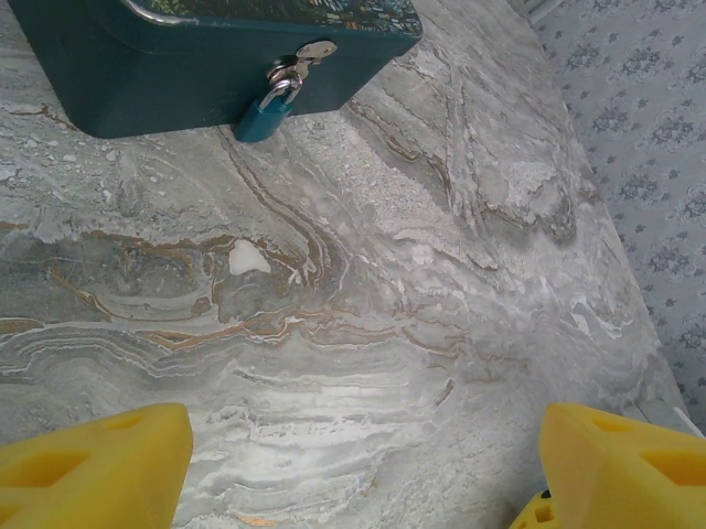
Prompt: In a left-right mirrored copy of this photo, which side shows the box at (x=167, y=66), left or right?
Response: Right.

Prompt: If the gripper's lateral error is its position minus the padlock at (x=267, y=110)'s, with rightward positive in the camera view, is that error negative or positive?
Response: Positive.

